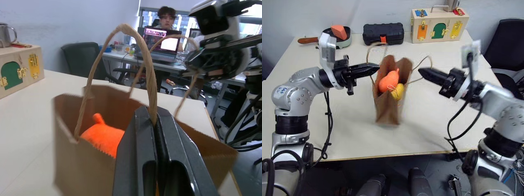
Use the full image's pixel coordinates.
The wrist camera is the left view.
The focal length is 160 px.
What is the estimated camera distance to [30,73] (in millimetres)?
679

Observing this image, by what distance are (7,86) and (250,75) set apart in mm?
730

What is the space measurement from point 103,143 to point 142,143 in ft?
0.54

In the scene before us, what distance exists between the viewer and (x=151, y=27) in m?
1.12

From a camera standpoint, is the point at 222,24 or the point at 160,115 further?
the point at 222,24

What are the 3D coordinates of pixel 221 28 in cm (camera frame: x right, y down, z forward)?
(13.1, -10.2, 22.9)

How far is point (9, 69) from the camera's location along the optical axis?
58.2 cm

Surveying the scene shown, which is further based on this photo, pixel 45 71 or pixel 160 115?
pixel 45 71

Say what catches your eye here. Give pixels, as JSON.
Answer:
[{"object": "laptop", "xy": [160, 44]}, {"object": "person", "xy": [162, 16]}]

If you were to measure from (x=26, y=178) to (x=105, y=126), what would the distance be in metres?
0.19

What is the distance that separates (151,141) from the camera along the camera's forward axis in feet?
0.21

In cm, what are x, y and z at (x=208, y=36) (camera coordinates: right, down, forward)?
(11.8, -9.5, 23.9)

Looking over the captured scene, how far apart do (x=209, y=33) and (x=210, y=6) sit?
3.8cm

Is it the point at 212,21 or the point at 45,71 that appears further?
the point at 45,71

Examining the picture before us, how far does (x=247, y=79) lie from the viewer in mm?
344

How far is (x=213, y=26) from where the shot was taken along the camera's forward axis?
23.1 centimetres

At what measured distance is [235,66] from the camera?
0.759 ft

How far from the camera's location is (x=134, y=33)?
8.8 cm
